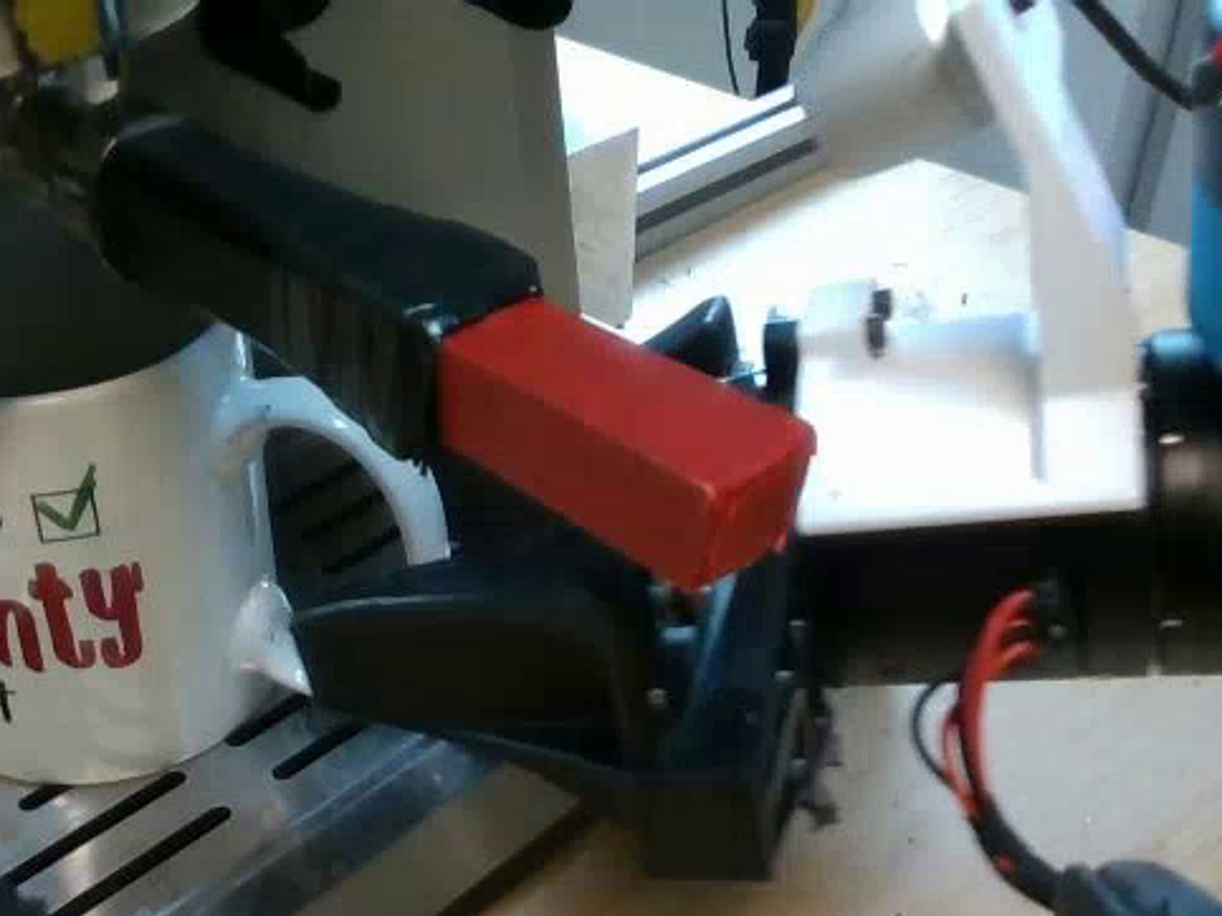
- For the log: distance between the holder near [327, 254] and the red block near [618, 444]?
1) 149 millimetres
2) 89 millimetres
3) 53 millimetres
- 3
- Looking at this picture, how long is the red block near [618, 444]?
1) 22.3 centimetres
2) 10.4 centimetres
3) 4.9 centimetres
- 3
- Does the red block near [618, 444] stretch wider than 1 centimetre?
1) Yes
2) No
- 1
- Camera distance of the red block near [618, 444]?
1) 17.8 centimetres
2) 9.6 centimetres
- 1
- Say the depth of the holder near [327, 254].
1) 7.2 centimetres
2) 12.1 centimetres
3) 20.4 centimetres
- 3
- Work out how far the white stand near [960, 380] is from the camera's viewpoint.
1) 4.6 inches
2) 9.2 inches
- 2
